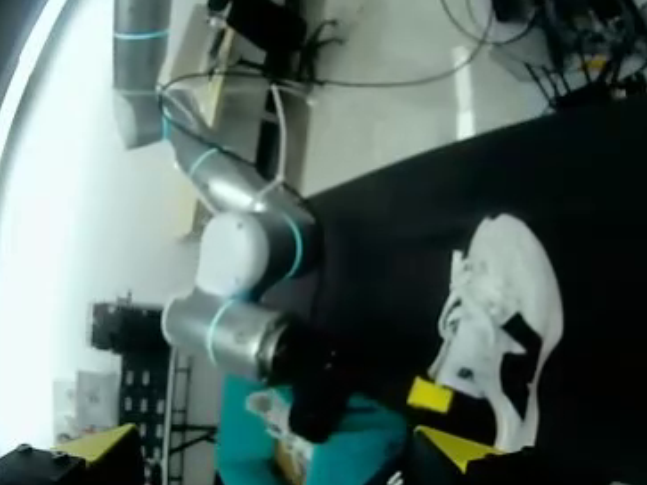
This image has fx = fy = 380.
camera range to point [98, 15] = 276 centimetres.
camera range to point [4, 113] = 209 centimetres.
camera range to point [328, 207] = 82 centimetres.
camera range to point [341, 52] = 263 centimetres.
camera range to point [369, 73] = 224 centimetres.
camera range to point [546, 202] = 38 centimetres.
d(point [546, 202], point [4, 113]) = 341 centimetres.
